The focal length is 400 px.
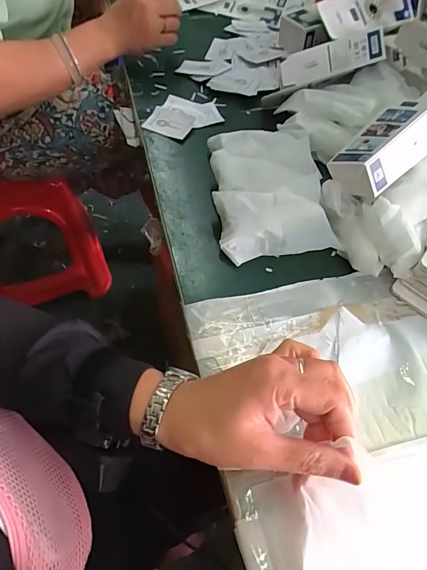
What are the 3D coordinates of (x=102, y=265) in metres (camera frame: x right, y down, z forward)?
(-0.338, -0.060, 1.207)

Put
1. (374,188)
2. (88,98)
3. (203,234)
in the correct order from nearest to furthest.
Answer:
(374,188)
(203,234)
(88,98)

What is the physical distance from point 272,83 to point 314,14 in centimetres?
10.2

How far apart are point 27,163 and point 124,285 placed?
56.3 cm

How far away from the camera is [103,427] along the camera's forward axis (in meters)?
0.286

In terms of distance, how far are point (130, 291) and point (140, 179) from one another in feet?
1.361

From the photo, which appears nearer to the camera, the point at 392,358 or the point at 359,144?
the point at 392,358

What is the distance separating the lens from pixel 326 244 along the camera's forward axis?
42.9 centimetres

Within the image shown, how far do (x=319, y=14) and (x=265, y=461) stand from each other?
0.569 meters

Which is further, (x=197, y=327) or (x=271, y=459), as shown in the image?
(x=197, y=327)

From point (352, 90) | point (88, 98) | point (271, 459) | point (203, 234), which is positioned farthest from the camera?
point (88, 98)

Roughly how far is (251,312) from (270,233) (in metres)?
0.086

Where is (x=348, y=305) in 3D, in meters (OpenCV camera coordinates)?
(0.136, 0.021, 0.398)

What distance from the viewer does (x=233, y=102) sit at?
0.596 metres

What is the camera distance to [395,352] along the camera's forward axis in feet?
1.219

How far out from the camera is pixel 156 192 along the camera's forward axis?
475 mm

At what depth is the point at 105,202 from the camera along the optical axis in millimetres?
1503

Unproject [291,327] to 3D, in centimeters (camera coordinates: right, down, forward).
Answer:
(7.5, 4.1, 37.9)

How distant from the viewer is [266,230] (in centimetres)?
40.7

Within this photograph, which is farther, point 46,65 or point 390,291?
point 46,65

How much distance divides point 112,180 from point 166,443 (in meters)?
0.867

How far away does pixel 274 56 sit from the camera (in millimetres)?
651

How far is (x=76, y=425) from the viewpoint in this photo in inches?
11.85
